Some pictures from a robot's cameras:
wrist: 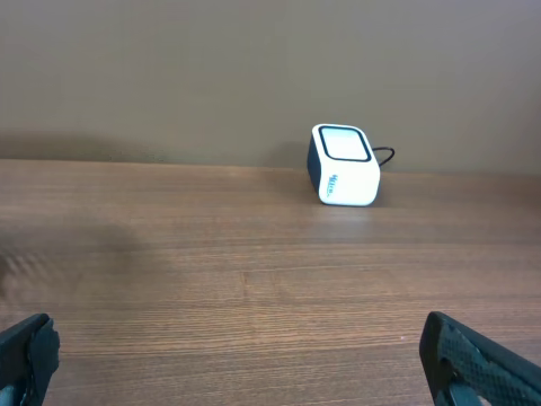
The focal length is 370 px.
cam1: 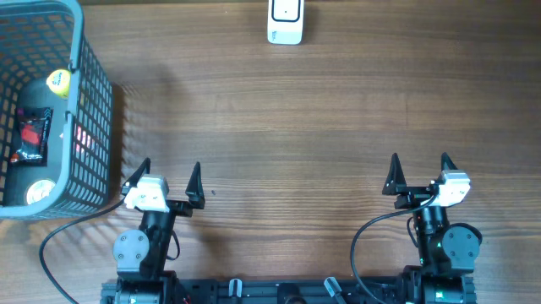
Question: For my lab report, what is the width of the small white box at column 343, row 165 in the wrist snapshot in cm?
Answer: 11.2 centimeters.

